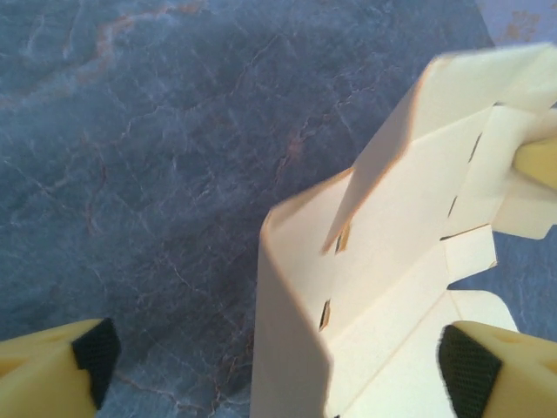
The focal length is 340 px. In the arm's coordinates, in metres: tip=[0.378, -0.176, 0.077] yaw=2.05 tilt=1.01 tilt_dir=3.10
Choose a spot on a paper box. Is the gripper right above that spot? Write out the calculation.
Paper box: pixel (392, 262)
Going straight down, the gripper lands at: (183, 339)
Error right in the picture ≈ 0.108 m
Error up in the picture ≈ 0.042 m
Picture right, in the arm's axes = (cos(yaw), sin(yaw)) = (cos(2.05), sin(2.05)) = (-0.461, 0.887)
Picture up, in the arm's axes = (-sin(yaw), cos(yaw)) = (-0.887, -0.461)
Move = error right · picture right + error up · picture up = 0.108 · (-0.461, 0.887) + 0.042 · (-0.887, -0.461) = (-0.087, 0.076) m
Goal = tip + move = (0.378, -0.176) + (-0.087, 0.076) = (0.291, -0.100) m
Length of the move = √((-0.087)² + 0.076²) = 0.116 m
Lined up (within 0.02 m)? 0.116 ≥ 0.02, so no
